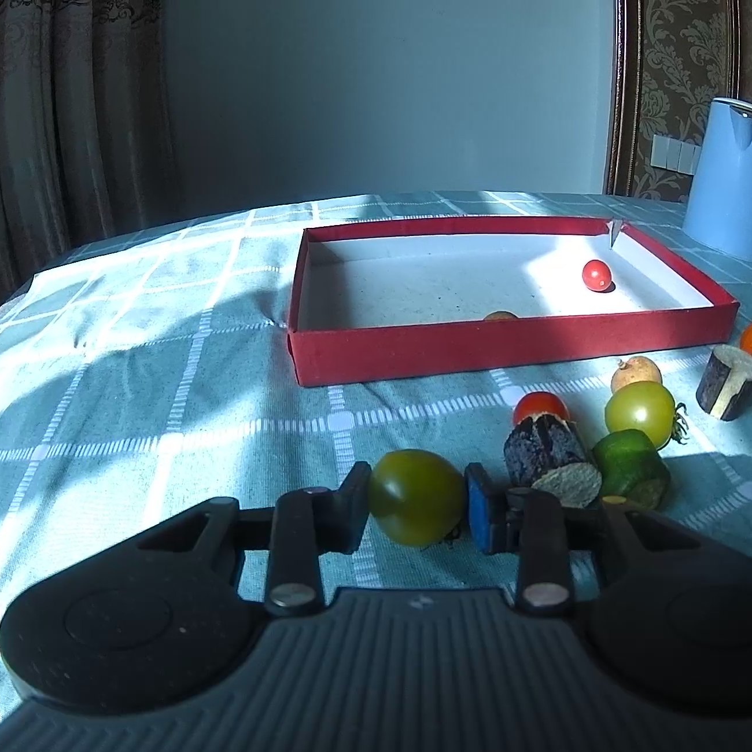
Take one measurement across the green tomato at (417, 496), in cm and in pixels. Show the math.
True size ≈ 3.2 cm
Endpoints: (417, 449), (417, 546)
Apparent size = 546 − 449 = 97 px
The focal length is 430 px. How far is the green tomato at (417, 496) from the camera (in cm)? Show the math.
Depth = focal length × true size / apparent size = 430 × 3.2 / 97 = 14.2 cm
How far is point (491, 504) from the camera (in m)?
0.109
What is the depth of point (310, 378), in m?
0.222
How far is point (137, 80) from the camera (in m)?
0.789
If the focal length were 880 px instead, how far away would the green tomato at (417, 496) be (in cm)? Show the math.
Depth = focal length × true size / apparent size = 880 × 3.2 / 97 = 29.0 cm
